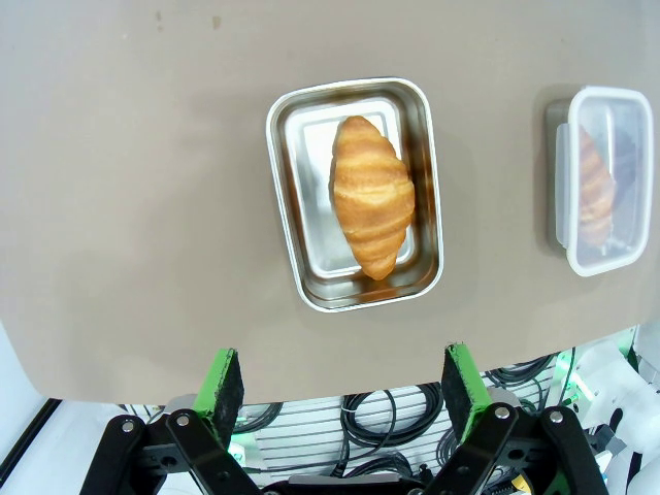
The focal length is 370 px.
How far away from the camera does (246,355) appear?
1.286 ft

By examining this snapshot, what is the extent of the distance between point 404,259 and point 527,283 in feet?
0.520

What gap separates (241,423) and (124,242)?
0.397 metres

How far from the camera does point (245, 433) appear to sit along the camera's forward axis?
599 millimetres

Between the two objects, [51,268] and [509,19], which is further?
[51,268]

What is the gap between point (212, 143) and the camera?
0.317 metres

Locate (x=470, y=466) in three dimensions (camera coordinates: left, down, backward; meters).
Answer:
(-0.032, 0.048, -0.071)

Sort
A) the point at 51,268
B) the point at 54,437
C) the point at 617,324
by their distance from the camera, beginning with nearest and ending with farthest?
the point at 51,268
the point at 617,324
the point at 54,437

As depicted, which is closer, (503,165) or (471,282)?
(503,165)

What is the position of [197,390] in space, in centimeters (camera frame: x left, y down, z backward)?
(15.7, 16.3, -40.5)

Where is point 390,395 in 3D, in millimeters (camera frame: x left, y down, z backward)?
(-102, 240, -594)

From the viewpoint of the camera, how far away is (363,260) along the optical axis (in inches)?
13.10

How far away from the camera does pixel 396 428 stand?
0.624m

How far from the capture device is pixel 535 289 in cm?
39.4

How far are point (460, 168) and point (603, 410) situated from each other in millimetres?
562

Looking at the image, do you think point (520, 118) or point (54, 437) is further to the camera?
point (54, 437)

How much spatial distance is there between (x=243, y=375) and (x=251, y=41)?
34.5 cm

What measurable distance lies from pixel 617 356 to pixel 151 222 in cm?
81.9

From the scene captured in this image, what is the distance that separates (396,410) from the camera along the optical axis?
2.009 feet

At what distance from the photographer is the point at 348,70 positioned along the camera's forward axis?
0.997 ft

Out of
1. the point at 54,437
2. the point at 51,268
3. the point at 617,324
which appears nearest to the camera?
the point at 51,268

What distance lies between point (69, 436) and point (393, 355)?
120.2 cm

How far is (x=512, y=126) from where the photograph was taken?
32.9 centimetres
